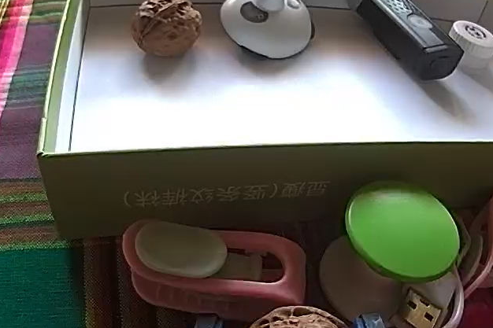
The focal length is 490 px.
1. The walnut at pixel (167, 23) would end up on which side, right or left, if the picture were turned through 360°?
left
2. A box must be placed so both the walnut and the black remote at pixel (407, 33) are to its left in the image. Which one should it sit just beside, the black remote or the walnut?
the black remote
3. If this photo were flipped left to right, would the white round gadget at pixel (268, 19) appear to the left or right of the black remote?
right
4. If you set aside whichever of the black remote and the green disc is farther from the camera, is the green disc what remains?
yes
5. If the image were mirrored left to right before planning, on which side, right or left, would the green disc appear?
left
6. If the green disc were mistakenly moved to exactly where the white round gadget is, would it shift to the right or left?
left
